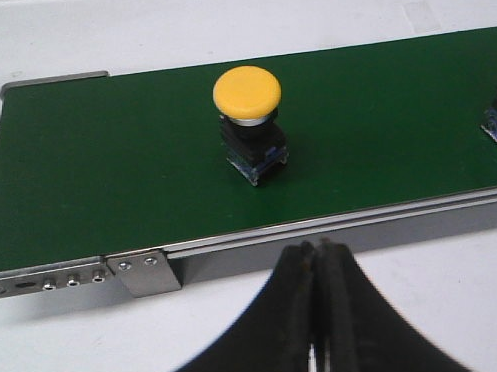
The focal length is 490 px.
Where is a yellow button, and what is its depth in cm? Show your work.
Location: (246, 91)
Opposite edges: (213, 92), (280, 92)
Size in the image = 280 - 213 = 67 px
Physical size ≈ 3.7 cm
Depth = focal length * physical size / size in the image = 490 * 3.7 / 67 = 27.1 cm
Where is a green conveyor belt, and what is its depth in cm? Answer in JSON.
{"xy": [110, 166], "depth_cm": 33.3}
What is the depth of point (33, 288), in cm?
30.3
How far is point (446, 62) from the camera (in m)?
0.396
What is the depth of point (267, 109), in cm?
27.3
